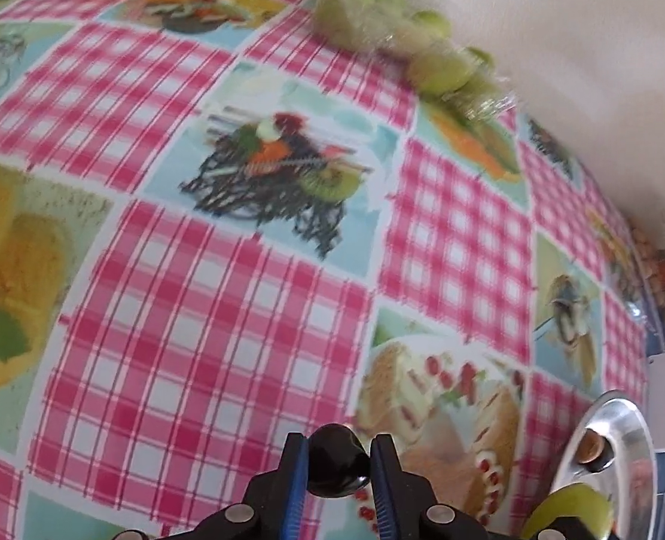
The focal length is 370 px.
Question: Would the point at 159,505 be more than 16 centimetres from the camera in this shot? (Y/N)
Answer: N

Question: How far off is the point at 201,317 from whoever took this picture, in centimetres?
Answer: About 14.1 centimetres from the camera.

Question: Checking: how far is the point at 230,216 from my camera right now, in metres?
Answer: About 0.163 metres from the camera.

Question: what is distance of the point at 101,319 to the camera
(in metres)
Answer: 0.124 metres from the camera.

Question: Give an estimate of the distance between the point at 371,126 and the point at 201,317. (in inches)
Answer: They're about 6.3 inches apart.

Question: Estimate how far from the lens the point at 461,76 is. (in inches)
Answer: I'd say 9.5 inches.

